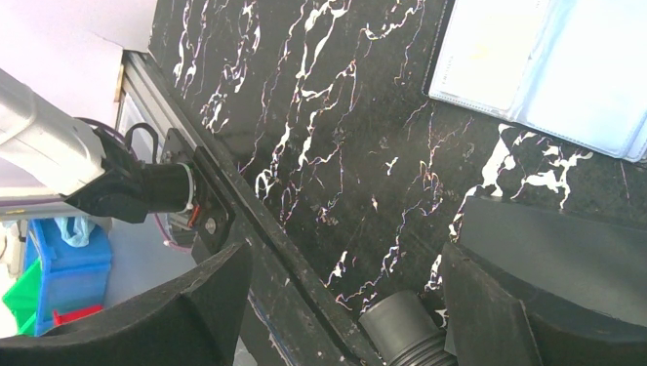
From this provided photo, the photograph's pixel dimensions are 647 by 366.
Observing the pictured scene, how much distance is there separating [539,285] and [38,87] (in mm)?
763

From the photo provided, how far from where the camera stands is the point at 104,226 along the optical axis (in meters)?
0.859

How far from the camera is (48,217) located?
2.566 feet

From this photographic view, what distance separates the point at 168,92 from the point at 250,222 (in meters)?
0.269

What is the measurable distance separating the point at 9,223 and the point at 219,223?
1115 millimetres

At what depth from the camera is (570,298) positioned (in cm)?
20.2

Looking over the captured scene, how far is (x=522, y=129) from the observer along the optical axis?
24.4cm

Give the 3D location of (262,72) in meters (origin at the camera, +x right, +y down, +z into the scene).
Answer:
(-0.063, -0.114, 0.446)

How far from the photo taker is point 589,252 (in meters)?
0.196

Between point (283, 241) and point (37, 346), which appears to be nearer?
point (37, 346)

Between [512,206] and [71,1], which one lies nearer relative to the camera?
[512,206]

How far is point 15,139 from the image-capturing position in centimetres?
38.0

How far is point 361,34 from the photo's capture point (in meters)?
0.340

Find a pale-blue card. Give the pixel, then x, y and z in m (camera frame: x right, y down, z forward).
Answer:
(581, 45), at (0.133, -0.071, 0.210)

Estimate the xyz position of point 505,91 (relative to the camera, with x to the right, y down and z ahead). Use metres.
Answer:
(0.106, -0.053, 0.241)

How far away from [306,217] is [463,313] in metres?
0.286

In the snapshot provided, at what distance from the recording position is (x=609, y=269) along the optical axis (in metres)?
0.190

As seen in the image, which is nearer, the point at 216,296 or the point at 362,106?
the point at 216,296
